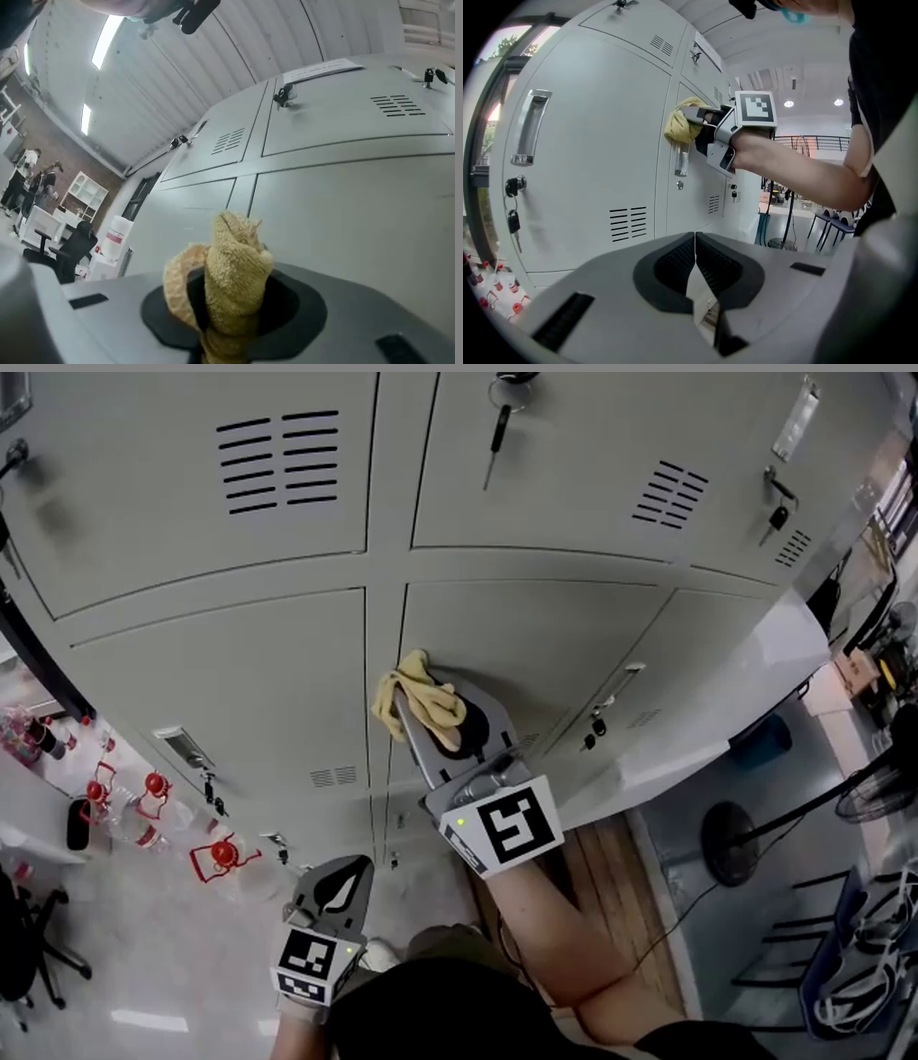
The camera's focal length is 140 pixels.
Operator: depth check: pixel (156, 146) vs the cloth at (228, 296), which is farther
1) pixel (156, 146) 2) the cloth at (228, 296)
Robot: 1
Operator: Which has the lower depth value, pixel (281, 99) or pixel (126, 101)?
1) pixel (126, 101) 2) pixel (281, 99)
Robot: 2
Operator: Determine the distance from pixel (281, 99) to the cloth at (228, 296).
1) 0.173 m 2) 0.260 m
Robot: 2
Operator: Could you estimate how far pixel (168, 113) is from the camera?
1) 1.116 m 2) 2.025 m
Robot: 2
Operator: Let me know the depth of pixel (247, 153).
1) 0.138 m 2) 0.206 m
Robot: 2
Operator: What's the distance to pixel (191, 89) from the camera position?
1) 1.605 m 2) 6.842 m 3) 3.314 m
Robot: 1
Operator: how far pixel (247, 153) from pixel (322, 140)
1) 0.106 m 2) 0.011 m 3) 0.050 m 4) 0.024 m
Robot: 1
